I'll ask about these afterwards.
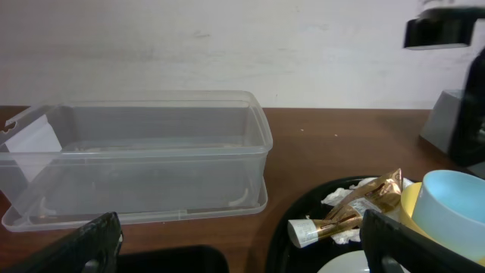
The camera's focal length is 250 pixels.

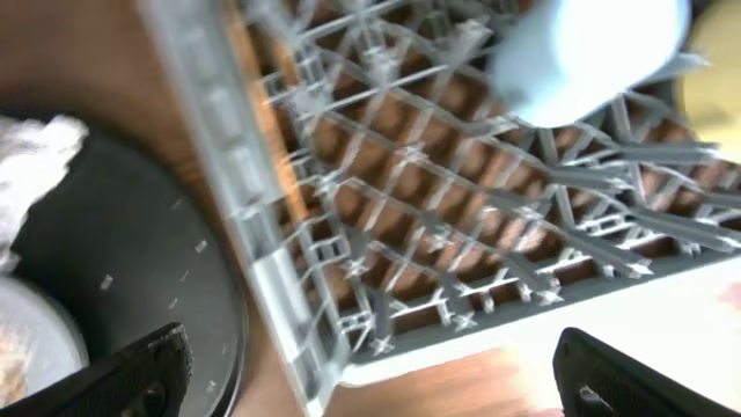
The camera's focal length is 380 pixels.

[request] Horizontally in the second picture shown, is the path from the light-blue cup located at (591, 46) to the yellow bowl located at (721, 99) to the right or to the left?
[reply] Right
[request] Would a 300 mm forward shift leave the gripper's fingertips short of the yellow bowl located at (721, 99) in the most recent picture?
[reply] No
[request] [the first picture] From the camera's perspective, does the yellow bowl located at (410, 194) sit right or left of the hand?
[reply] Right
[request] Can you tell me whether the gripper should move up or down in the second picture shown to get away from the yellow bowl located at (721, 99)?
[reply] Down
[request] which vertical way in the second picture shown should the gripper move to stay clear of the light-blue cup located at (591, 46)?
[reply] Down
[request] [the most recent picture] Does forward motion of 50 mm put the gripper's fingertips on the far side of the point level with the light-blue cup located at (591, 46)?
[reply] No
